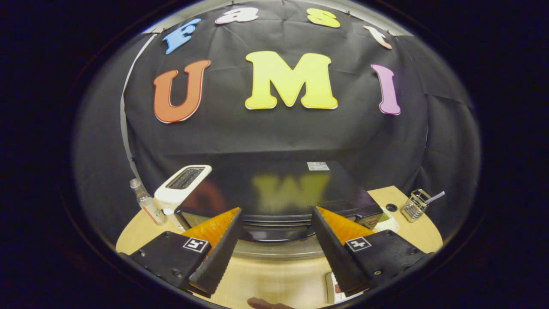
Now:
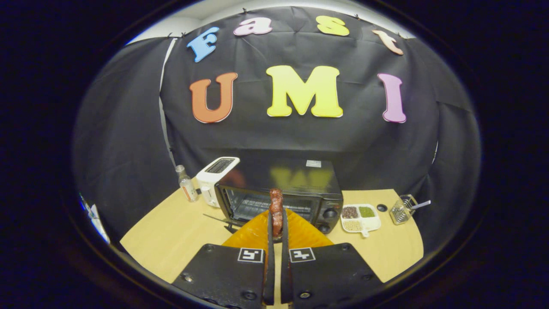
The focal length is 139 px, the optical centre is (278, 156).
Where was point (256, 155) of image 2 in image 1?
[234, 160]
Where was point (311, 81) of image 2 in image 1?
[299, 68]
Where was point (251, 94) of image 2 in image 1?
[225, 84]
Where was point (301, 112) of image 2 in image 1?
[288, 103]
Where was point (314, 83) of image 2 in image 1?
[303, 71]
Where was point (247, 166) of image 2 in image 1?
[224, 175]
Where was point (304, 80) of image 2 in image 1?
[292, 67]
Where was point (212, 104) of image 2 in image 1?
[176, 98]
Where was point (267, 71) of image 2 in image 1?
[247, 57]
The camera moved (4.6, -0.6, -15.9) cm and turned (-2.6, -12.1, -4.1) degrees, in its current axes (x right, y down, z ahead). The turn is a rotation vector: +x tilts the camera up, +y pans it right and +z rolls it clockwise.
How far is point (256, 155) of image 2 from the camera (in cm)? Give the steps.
Match in image 1: (234, 160)
Lens distortion: small
With the camera's turn undone = (234, 160) rotated by (2.6, 12.1, 4.1) degrees = (265, 152)
Parallax in x = 265 - 256 = 9 px, too small to triangulate
Estimated depth ≈ 70.7 cm
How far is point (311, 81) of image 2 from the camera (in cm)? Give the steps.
Match in image 1: (299, 68)
Lens distortion: too large to triangulate
Estimated depth ≈ 54.6 cm
